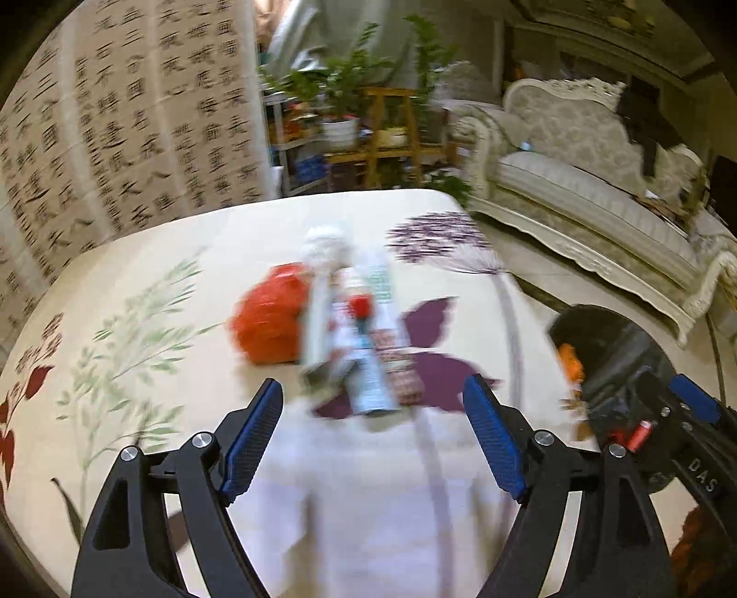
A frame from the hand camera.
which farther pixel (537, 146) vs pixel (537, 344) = pixel (537, 146)
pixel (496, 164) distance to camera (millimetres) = 1255
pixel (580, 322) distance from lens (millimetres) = 325
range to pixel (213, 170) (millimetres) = 771
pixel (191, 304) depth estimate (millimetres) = 228
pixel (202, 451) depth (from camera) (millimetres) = 63
